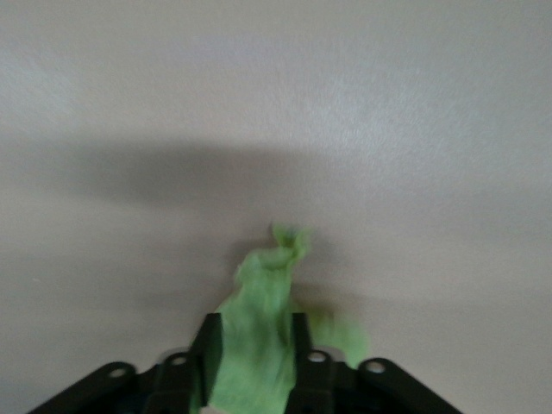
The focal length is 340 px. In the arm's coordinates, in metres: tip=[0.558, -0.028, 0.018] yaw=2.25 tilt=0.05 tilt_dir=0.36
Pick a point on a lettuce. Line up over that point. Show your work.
Lettuce: pixel (260, 346)
Where the gripper would land: (257, 323)
Offset right in the picture ~ 0.001 m
Offset up in the picture ~ -0.012 m
Picture right, in the arm's axes = (cos(yaw), sin(yaw)) = (cos(2.25), sin(2.25)) = (-0.628, 0.778)
Picture up, in the arm's axes = (-sin(yaw), cos(yaw)) = (-0.778, -0.628)
Move = offset right * picture right + offset up * picture up = 0.001 * (-0.628, 0.778) + (-0.012) * (-0.778, -0.628) = (0.009, 0.008) m
Goal = tip + move = (0.558, -0.028) + (0.009, 0.008) = (0.567, -0.020) m
Distance to move = sqrt(0.009**2 + 0.008**2) = 0.012 m
Lined up to begin with (within 0.02 m)? 0.012 < 0.02, so yes
